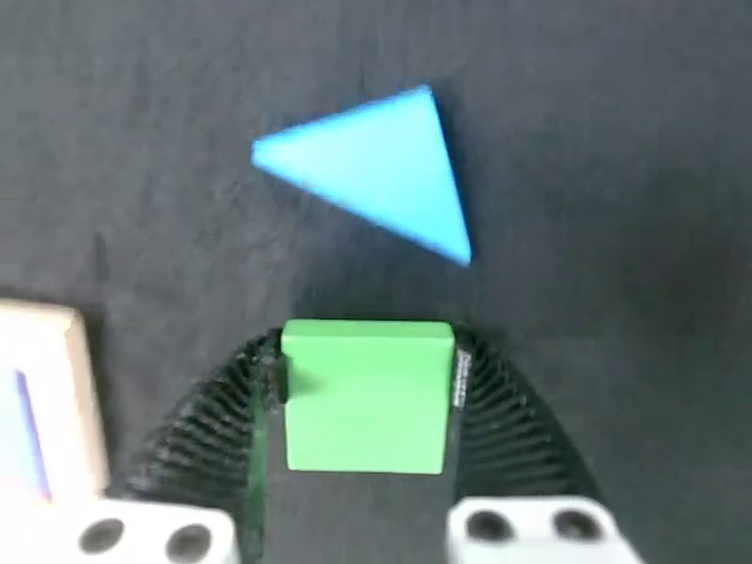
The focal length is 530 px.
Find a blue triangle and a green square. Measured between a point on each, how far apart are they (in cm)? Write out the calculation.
Blue triangle: pixel (370, 170), depth ≈ 10.2 cm
Green square: pixel (367, 405), depth ≈ 12.3 cm
Difference in the image plane ≈ 5.0 cm
Depth difference = 12.3 − 10.2 = 2.1 cm
Straight-line distance = √(difference in the image plane² + depth difference²) = √(5.0² + 2.1²) = 5.4 cm
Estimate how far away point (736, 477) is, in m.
0.148
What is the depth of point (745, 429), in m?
0.140
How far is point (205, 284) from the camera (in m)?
0.124
